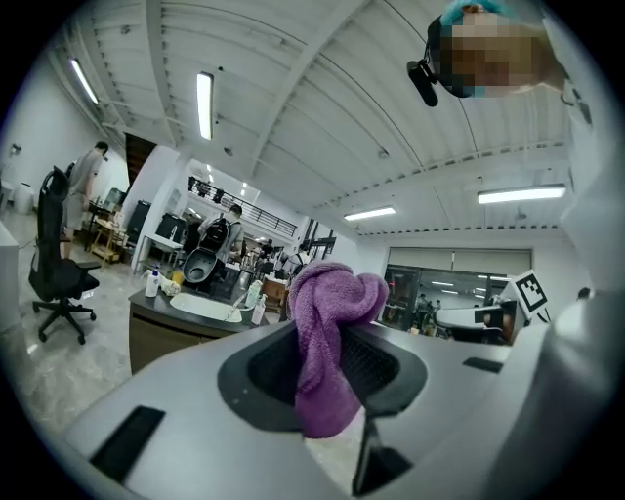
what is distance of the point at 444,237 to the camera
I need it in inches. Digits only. 111.5
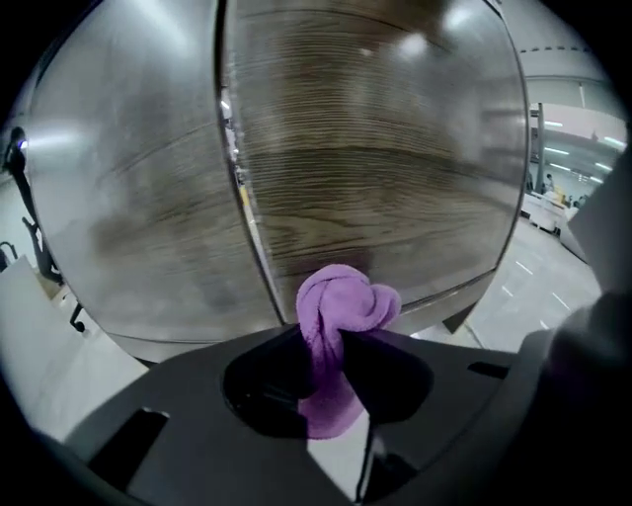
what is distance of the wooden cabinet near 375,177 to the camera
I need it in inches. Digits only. 3.7
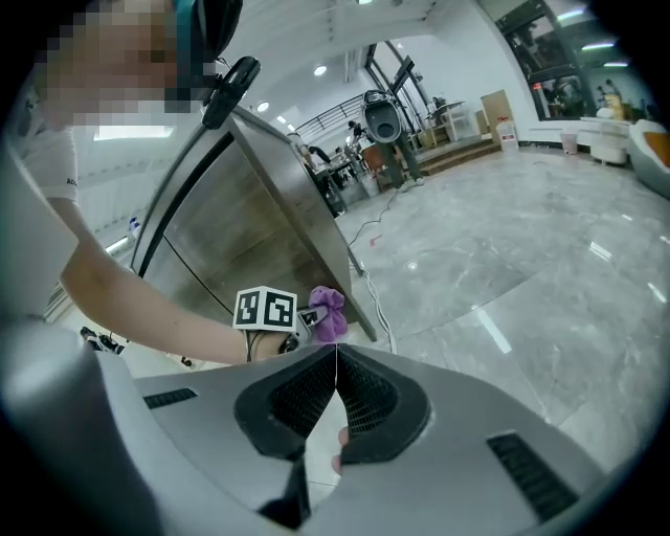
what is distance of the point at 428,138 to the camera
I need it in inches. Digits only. 117.9
